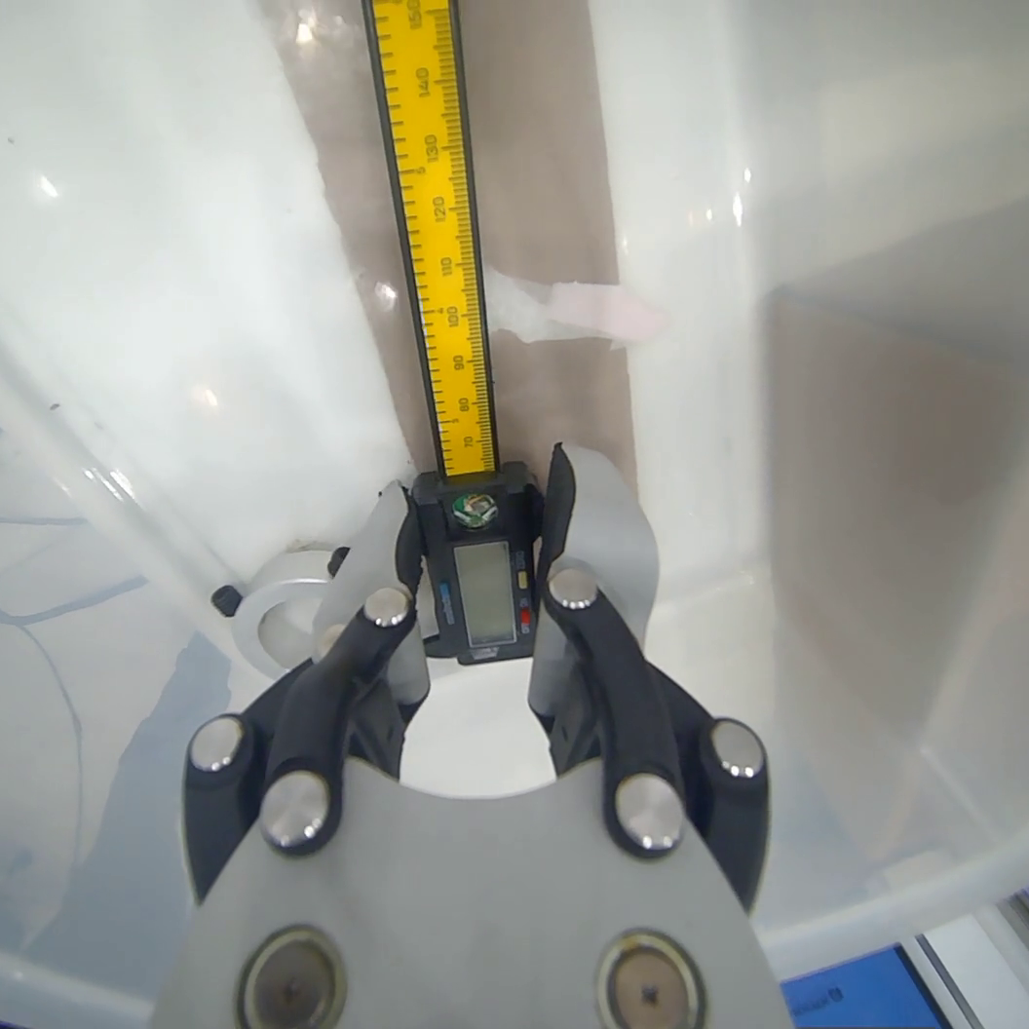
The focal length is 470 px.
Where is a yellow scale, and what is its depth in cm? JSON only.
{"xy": [416, 52], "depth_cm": 7.2}
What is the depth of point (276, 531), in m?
0.132
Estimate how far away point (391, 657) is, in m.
0.083
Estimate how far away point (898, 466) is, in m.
0.088
